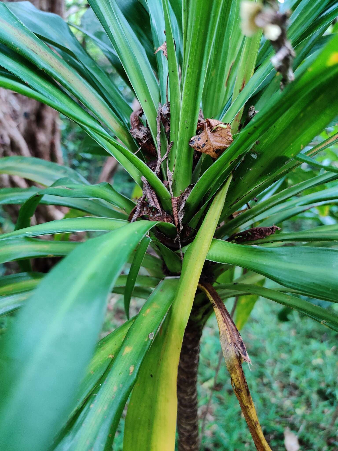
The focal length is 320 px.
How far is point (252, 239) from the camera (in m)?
0.470
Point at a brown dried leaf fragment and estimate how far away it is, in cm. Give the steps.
Location: (252, 234)
Opposite edges: (226, 240), (280, 228)
Span in the image = sqrt((280 - 226)**2 + (240 - 228)**2) = 55 px
Physical span ~ 8.0 cm
Distance = focal length * physical span / span in the image = 320 * 8.0 / 55 = 46.5 cm
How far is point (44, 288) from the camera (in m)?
0.227
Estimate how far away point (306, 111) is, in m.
0.336
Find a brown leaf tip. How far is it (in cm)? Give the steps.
Location: (212, 137)
Opposite edges: (190, 146), (230, 130)
Span in the image = sqrt((230 - 190)**2 + (146 - 130)**2) = 43 px
Physical span ~ 5.5 cm
Distance = focal length * physical span / span in the image = 320 * 5.5 / 43 = 40.9 cm
